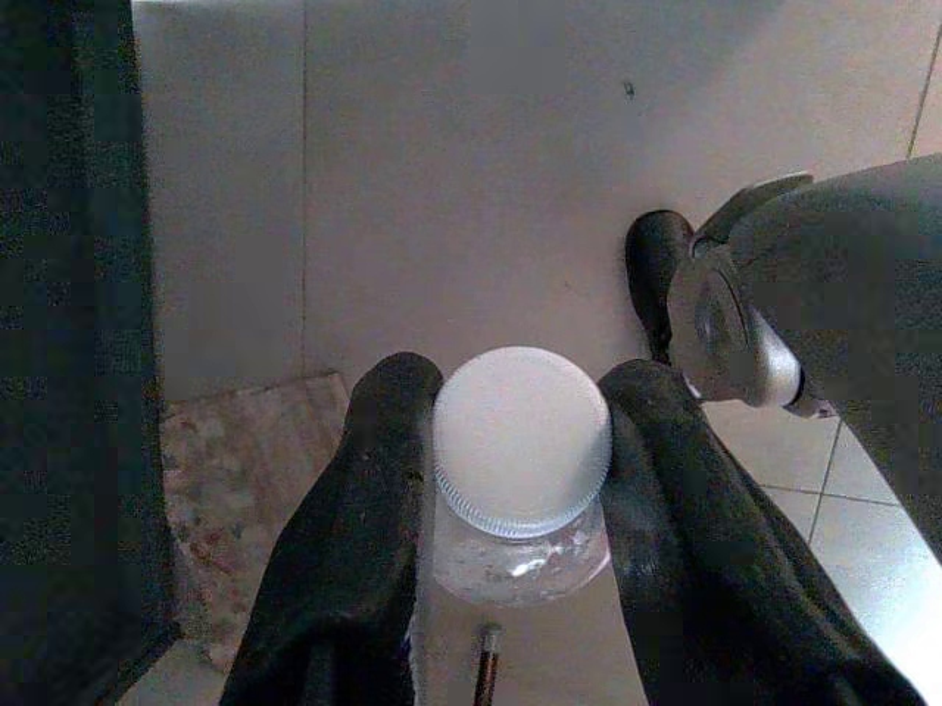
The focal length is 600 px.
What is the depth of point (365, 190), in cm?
63.6
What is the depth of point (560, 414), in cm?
8.8
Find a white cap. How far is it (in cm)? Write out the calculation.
Location: (521, 430)
Opposite edges: (521, 347), (521, 537)
Apparent size = 537 − 347 = 190 px
Physical size ≈ 2.9 cm
Depth = focal length × physical size ÷ apparent size = 600 × 2.9 ÷ 190 = 9.2 cm
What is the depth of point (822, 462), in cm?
62.4
